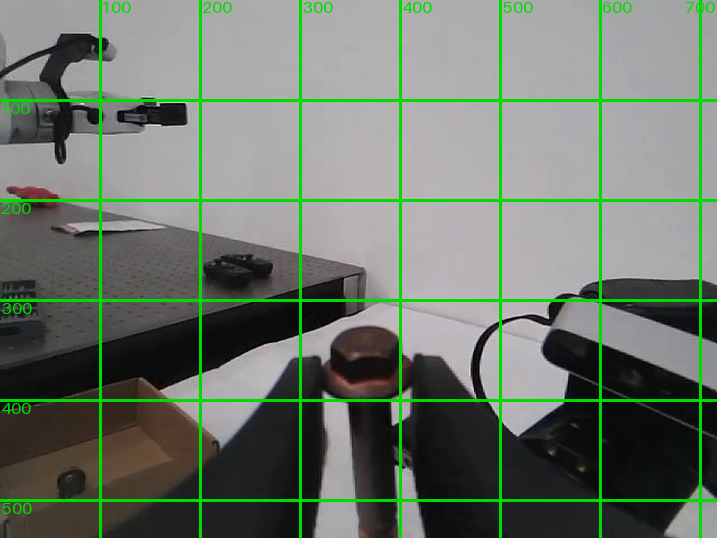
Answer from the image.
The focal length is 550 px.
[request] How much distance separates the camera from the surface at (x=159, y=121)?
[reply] 31.3 inches
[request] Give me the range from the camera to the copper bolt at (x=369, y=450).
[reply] 4.6 inches
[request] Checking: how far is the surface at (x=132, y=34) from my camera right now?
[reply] 52.6 inches
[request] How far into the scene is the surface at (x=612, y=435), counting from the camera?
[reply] 9.2 inches
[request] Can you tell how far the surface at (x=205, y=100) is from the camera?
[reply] 48.4 inches
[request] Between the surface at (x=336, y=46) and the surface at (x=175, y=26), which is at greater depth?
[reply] the surface at (x=175, y=26)
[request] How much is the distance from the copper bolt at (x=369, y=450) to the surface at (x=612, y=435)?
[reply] 6.3 inches
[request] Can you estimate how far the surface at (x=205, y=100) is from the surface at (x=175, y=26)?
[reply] 7.1 inches
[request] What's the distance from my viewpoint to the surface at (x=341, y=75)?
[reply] 39.3 inches
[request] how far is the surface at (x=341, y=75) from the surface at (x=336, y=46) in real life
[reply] 2.0 inches
